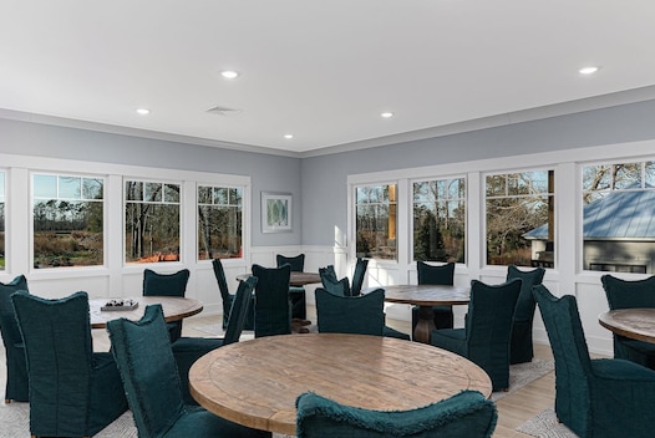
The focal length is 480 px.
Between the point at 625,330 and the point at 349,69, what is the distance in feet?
8.99

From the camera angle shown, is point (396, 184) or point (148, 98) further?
point (396, 184)

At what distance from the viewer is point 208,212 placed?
7396mm

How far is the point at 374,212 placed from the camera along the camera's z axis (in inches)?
297

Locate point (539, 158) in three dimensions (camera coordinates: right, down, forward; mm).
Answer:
(2458, -699, 5670)

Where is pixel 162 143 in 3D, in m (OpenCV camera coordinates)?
(-2.37, -1.08, 6.79)

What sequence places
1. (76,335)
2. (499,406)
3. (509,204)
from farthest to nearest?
1. (509,204)
2. (499,406)
3. (76,335)

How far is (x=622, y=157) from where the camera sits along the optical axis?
512 cm

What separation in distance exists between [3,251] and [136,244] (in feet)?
5.20

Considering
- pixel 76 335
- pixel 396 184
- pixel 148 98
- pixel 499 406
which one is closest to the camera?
pixel 76 335

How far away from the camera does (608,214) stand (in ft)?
17.4

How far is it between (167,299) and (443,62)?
123 inches

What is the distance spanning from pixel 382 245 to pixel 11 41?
538cm

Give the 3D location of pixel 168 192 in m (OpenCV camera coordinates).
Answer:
(-2.33, -0.39, 6.93)

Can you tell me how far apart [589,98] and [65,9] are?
16.2ft

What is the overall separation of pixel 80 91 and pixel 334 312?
3.29m

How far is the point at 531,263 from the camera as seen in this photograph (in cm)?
583

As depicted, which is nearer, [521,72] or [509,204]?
[521,72]

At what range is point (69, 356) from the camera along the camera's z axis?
2.94 m

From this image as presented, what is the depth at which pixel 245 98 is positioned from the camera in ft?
15.9

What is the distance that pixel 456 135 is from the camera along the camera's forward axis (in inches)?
255

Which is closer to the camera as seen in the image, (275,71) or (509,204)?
(275,71)

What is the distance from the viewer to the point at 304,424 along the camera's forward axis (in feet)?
3.70
